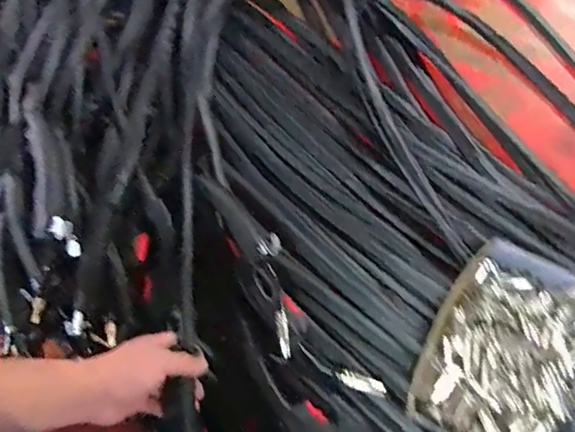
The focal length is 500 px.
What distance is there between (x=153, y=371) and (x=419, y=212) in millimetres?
434

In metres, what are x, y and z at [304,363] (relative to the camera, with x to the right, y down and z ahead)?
(0.022, 0.188, 0.635)

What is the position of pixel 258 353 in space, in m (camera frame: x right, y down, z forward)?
(-0.038, 0.177, 0.642)

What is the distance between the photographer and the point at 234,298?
668mm

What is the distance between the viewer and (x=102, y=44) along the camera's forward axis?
2.561ft

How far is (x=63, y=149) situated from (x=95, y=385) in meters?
0.35

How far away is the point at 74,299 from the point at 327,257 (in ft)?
1.14

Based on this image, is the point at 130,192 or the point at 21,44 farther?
the point at 21,44

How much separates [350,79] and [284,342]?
46.9 cm

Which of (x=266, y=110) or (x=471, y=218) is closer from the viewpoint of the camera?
(x=471, y=218)

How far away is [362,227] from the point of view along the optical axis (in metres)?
0.74

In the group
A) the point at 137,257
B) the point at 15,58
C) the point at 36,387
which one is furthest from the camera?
the point at 15,58

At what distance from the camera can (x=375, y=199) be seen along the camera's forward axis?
2.466 feet

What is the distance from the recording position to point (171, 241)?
67.9 cm

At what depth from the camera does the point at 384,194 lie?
2.473 ft

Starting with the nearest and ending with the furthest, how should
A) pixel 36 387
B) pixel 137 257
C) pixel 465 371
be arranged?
pixel 36 387, pixel 465 371, pixel 137 257

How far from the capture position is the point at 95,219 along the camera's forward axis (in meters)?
0.67

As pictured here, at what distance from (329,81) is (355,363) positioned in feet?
1.52

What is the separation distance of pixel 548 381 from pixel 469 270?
6.13 inches

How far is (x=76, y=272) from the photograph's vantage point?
2.116 ft

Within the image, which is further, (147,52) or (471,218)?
(147,52)

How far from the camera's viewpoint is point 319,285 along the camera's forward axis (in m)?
0.72

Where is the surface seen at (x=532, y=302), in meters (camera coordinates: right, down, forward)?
(0.310, 0.109, 0.627)
